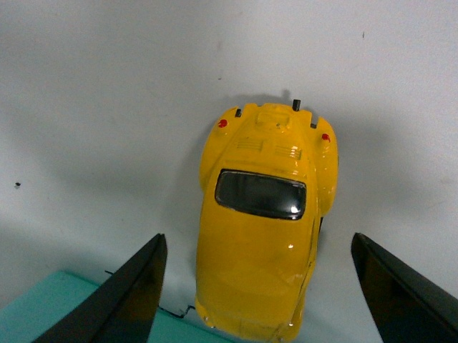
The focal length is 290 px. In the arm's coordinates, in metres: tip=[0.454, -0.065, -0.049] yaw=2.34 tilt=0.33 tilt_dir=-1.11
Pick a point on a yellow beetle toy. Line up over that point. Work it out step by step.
Yellow beetle toy: pixel (260, 229)
Where the gripper would land: (253, 235)
Gap right in the picture ≈ 0.005 m
Gap up in the picture ≈ 0.015 m
Picture right, in the arm's axes = (cos(yaw), sin(yaw)) = (cos(2.34), sin(2.34)) = (-0.696, 0.718)
Picture up, in the arm's axes = (-sin(yaw), cos(yaw)) = (-0.718, -0.696)
Move = gap right · picture right + gap up · picture up = 0.005 · (-0.696, 0.718) + 0.015 · (-0.718, -0.696) = (-0.014, -0.007) m
Target = tip + move = (0.454, -0.065) + (-0.014, -0.007) = (0.440, -0.072) m
Length of the move = √((-0.014)² + (-0.007)²) = 0.016 m
Lined up before moving (within 0.02 m)? 0.016 < 0.02, so yes
